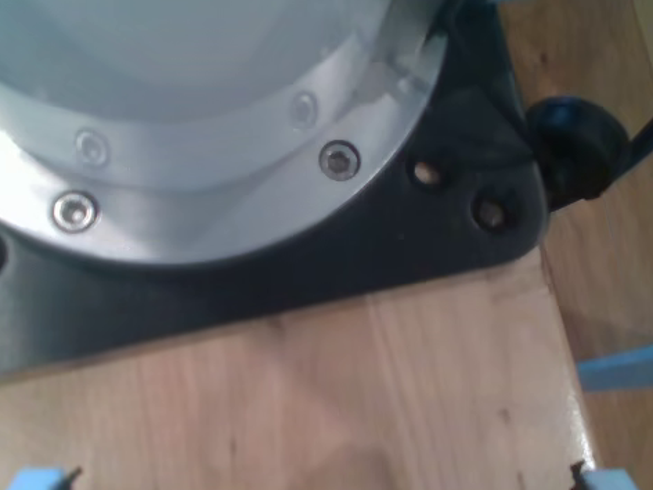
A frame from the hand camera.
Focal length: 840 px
- What distance is the wooden tabletop near <353, 399> from the camera at?
- Somewhere near 18 cm.
- Where in the image can you see a black base plate?
- <242, 277>
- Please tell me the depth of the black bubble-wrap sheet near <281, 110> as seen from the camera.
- There isn't a black bubble-wrap sheet in this view.
- Which one is closer up, pixel <602, 47> or pixel <205, 93>?
- Pixel <205, 93> is nearer.
